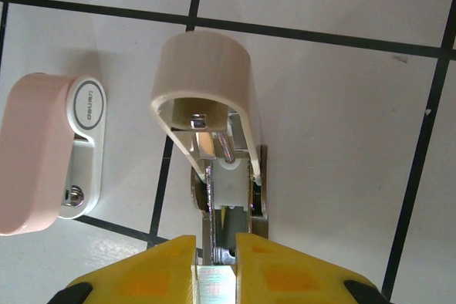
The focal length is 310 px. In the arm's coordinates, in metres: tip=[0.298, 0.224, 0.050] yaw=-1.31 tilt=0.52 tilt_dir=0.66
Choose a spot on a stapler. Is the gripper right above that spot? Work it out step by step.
Stapler: at (224, 182)
Where the gripper would land: (225, 234)
Error right in the image ≈ 0.000 m
Error up in the image ≈ 0.018 m
Image right, in the arm's axes = (cos(yaw), sin(yaw)) = (cos(-1.31), sin(-1.31)) = (0.258, -0.966)
Image up, in the arm's axes = (-sin(yaw), cos(yaw)) = (0.966, 0.258)
Move = error right × image right + error up × image up = 0.000 × (0.258, -0.966) + 0.018 × (0.966, 0.258) = (0.017, 0.005) m
Target = tip + move = (0.298, 0.224) + (0.017, 0.005) = (0.315, 0.229) m
Length of the move = √(0.017² + 0.005²) = 0.018 m
Lined up (within 0.02 m)? 0.018 < 0.02, so yes
